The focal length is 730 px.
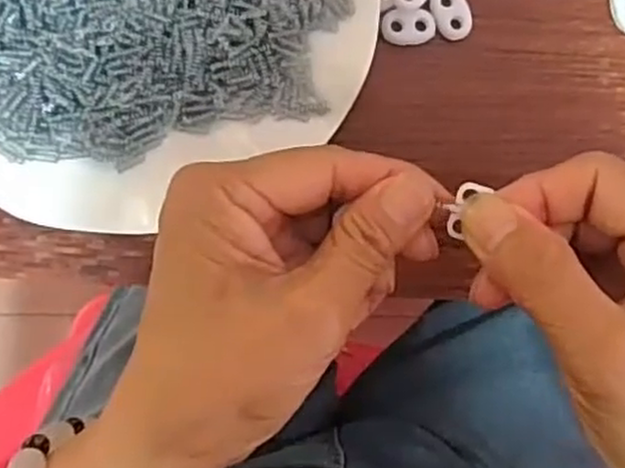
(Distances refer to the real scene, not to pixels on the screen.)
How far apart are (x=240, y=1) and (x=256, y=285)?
12.6 cm

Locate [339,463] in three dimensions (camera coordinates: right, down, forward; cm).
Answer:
(1.6, 12.5, 41.0)

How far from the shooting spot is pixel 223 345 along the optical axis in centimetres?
20.9

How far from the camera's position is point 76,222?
29.0cm

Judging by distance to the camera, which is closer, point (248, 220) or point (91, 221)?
point (248, 220)

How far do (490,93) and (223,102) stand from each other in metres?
0.113

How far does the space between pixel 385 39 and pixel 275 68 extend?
5.0 centimetres

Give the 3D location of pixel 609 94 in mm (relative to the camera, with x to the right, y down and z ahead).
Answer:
(133, -62, 309)

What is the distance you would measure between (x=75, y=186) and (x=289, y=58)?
0.308 feet

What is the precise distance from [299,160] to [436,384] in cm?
27.6

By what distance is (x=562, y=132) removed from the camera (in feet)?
1.026

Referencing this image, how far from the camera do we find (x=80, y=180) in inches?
11.55

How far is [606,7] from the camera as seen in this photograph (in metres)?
0.305

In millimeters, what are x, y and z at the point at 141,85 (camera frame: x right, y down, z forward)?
(-64, -58, 292)

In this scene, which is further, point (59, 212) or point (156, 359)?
point (59, 212)

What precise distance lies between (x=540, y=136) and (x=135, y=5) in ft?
0.574

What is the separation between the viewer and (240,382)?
0.681 ft

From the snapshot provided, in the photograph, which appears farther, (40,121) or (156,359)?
(40,121)

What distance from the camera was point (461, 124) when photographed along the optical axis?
314 mm

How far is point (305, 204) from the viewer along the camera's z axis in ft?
0.749

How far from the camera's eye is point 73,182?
11.55 inches
